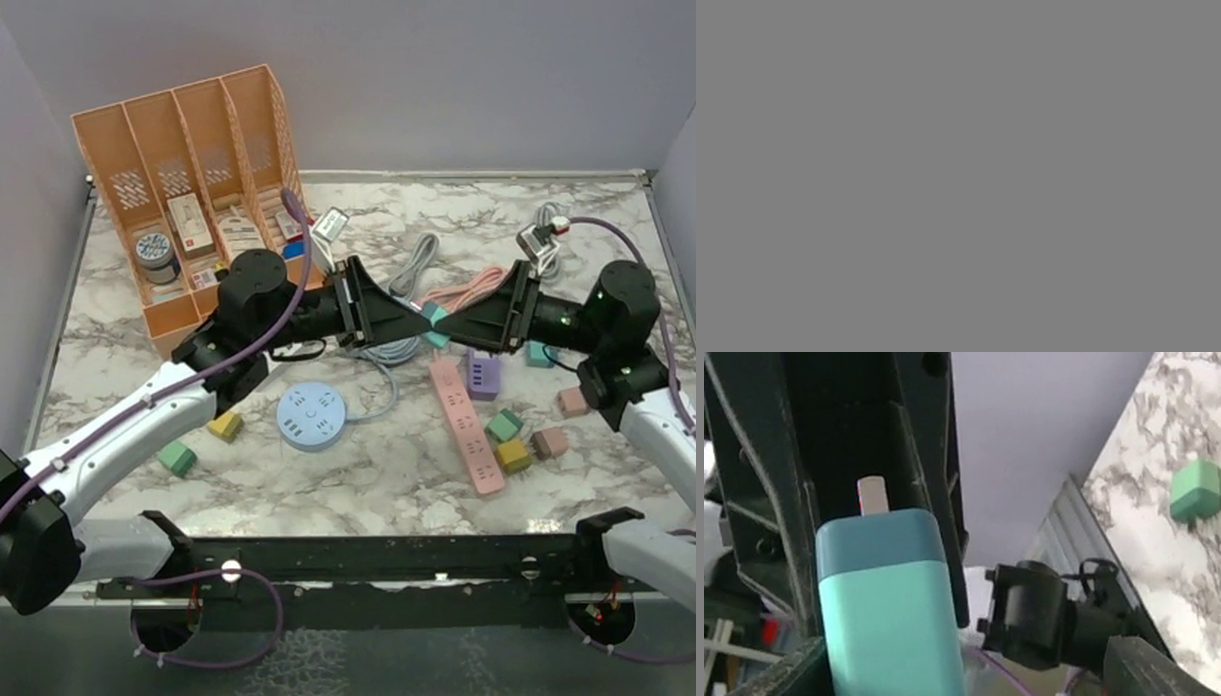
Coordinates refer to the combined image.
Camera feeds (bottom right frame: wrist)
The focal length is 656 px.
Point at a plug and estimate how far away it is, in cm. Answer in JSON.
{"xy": [891, 630], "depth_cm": 12.6}
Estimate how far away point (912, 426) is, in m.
0.184
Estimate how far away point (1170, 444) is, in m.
0.663
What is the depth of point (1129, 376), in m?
0.798
